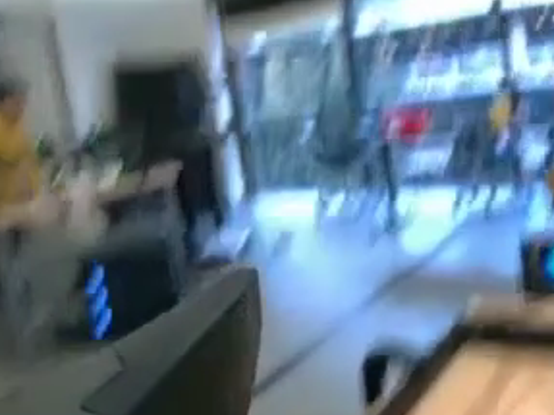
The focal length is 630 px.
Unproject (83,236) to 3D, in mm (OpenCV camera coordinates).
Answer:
(-1199, 178, 4111)

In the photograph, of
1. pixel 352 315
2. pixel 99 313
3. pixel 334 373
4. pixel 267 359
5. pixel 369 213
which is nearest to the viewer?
pixel 334 373

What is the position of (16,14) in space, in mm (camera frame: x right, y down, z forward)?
(-1685, -1265, 4239)

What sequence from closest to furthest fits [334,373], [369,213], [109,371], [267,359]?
[109,371] → [334,373] → [267,359] → [369,213]

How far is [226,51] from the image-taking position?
538.3cm

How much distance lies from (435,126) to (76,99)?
2.62 m

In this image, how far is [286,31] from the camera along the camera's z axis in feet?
16.89

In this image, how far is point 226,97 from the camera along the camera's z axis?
5363 mm

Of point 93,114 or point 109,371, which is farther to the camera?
point 93,114

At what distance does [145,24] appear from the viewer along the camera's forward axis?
480.3cm

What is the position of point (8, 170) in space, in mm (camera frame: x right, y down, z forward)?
(-1556, -220, 3854)

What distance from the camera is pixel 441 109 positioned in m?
4.68

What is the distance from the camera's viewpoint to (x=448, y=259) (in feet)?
13.88

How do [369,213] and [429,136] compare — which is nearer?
[429,136]

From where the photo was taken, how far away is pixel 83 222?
13.572 feet

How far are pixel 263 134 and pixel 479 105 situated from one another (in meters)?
1.86

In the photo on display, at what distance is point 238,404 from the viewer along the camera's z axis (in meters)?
0.10

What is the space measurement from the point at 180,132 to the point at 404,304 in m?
2.15

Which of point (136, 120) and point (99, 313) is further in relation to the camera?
point (136, 120)

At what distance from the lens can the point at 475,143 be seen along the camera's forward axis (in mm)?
4587

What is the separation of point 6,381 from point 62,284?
65.3 cm

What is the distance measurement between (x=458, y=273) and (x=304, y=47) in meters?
2.30

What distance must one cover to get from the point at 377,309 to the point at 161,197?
5.506 ft
